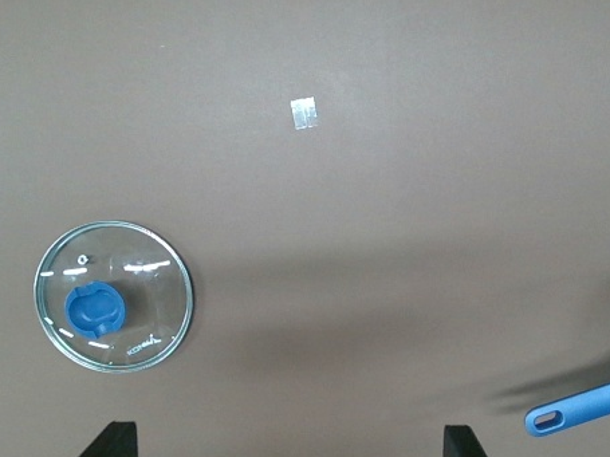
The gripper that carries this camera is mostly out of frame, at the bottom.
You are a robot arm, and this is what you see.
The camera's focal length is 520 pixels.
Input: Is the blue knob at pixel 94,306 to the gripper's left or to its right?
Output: left
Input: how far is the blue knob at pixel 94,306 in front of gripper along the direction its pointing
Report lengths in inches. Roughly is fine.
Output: 14
